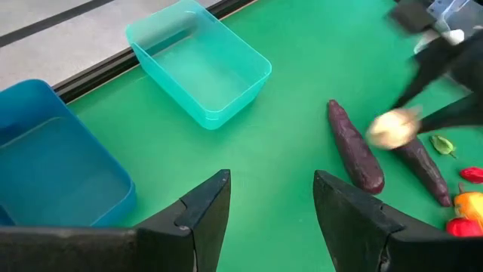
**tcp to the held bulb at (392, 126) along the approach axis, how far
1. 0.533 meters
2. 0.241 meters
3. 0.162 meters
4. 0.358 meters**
3

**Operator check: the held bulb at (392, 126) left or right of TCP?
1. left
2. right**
2

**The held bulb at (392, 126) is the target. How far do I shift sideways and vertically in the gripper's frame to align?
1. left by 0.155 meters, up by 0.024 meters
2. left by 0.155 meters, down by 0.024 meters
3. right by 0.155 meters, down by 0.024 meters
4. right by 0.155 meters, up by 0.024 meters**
3

